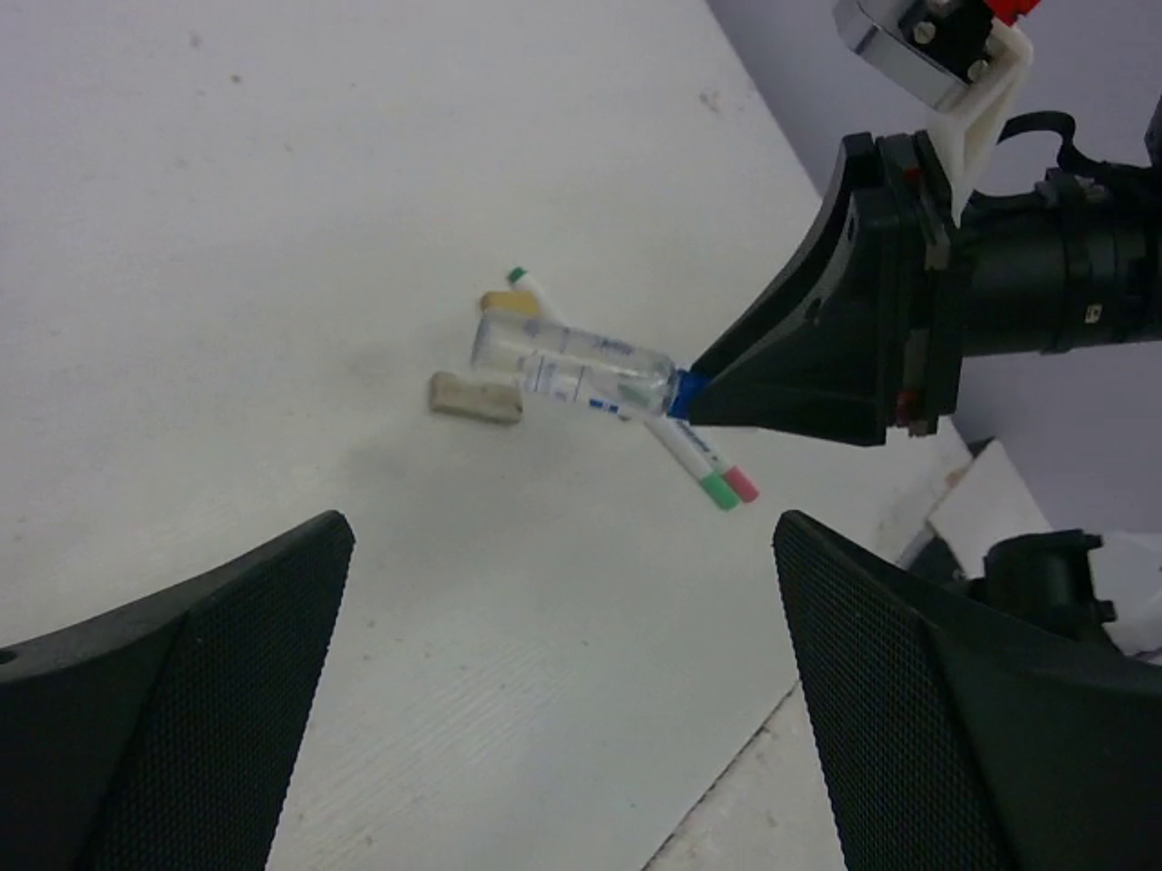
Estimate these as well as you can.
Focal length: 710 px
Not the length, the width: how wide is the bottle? Approximately 3.0 cm.
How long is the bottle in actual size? It's about 9.4 cm long.
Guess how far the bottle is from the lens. About 29.3 cm.
